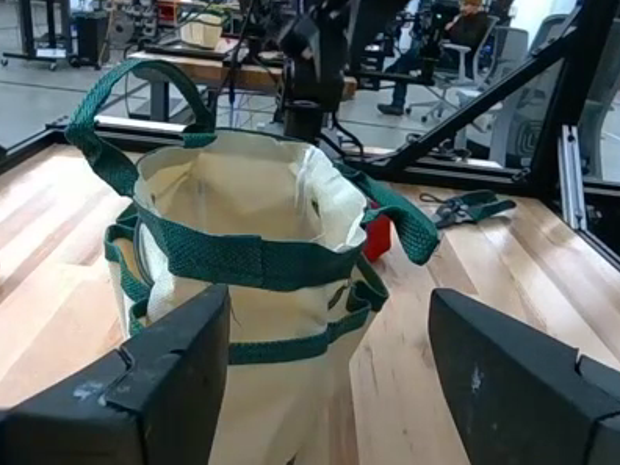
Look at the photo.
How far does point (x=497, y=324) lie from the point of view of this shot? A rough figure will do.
3in
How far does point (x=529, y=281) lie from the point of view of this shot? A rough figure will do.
21in
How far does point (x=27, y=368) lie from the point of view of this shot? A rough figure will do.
13in
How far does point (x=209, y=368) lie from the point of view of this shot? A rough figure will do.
3in
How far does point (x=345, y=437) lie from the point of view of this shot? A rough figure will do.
13in
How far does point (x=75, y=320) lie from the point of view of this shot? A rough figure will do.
15in
